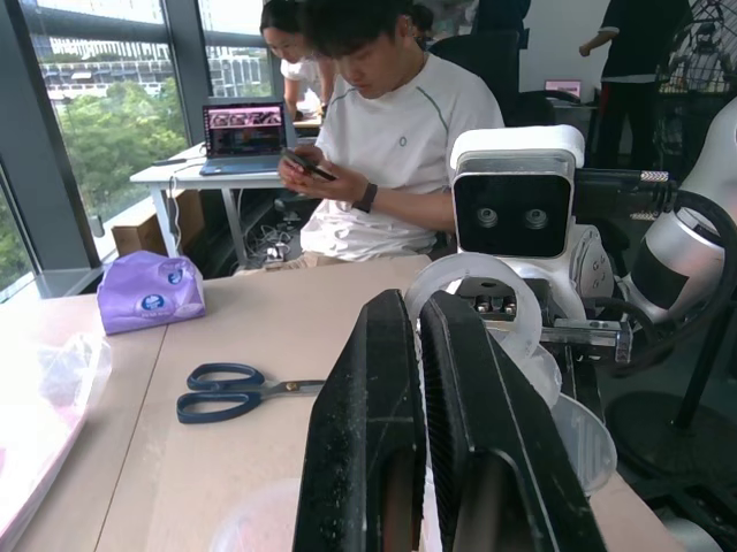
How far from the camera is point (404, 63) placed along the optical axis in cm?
85.0

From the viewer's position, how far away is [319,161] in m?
0.841

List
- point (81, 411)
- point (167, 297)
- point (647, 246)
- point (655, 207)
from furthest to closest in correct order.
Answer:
1. point (167, 297)
2. point (81, 411)
3. point (647, 246)
4. point (655, 207)

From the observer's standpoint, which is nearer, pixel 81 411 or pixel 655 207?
pixel 655 207

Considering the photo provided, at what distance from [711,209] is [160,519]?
39.3 cm

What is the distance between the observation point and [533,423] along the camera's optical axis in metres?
0.061

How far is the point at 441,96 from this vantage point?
2.868 ft

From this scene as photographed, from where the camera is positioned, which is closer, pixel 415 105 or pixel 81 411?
pixel 81 411

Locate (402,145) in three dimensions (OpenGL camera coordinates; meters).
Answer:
(0.057, 0.255, -0.895)

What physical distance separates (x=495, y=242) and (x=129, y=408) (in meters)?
0.403

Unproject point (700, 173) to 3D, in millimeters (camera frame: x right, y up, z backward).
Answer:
(211, 65, -290)

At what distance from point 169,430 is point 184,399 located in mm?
35

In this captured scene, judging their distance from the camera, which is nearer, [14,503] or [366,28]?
[14,503]

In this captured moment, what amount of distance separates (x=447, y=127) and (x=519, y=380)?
873 millimetres

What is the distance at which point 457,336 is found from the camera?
0.075m

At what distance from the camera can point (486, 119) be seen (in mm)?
877

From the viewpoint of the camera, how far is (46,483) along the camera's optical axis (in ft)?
1.101

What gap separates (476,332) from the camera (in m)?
0.076

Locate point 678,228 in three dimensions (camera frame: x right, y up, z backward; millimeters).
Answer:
(194, 29, -286)

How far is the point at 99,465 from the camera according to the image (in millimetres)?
369

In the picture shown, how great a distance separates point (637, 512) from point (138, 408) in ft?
1.403

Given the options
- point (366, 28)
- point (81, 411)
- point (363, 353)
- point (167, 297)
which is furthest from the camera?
point (366, 28)

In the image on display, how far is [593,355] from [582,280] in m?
0.106
